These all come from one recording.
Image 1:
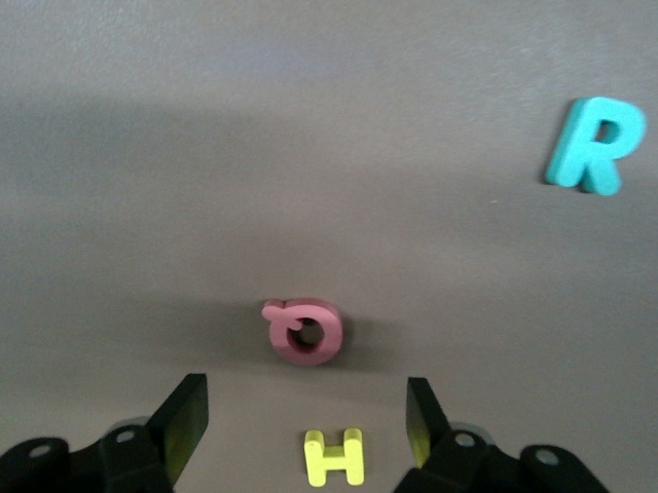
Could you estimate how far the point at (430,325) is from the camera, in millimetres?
185
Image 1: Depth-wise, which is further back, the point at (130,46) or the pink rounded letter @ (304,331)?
pink rounded letter @ (304,331)
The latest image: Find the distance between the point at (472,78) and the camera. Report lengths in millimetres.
149
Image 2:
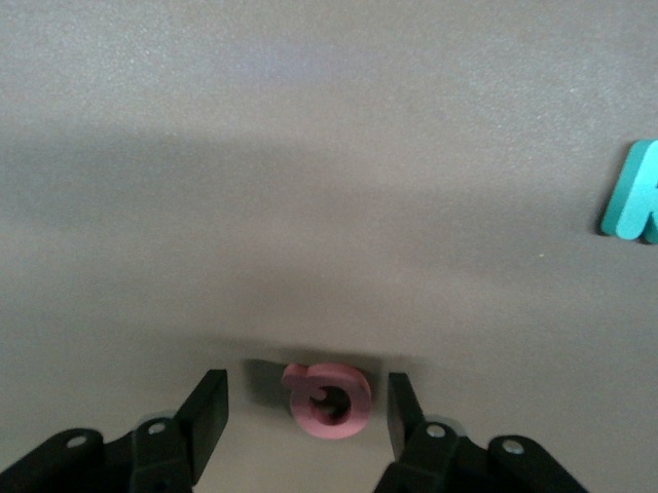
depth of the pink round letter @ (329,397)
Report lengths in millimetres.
165
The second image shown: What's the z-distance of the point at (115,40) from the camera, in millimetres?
133
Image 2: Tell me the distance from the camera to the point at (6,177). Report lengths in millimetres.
148
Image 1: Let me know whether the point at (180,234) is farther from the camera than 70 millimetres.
yes
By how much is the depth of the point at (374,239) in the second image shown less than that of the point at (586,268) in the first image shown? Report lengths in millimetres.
26
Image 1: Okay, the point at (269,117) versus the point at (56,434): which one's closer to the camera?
point at (269,117)
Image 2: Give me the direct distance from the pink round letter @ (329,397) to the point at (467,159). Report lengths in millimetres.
108
